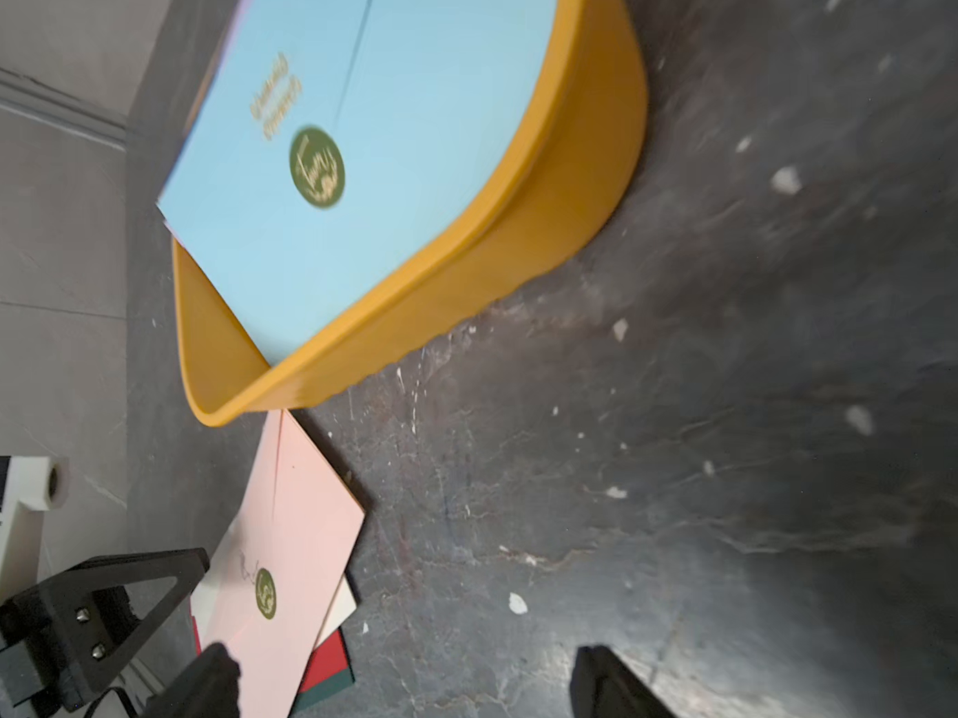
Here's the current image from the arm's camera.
How far past the fingertips, in the pointing direction, is the pink envelope located at 293,535? Report lengths in cm. Answer: Estimated 15.6 cm.
The dark green seal located at 315,156 closer than 7 cm to the fingertips? Answer: No
quick check: the pink envelope located at 293,535 left or right of the tool tip Answer: I'd say left.
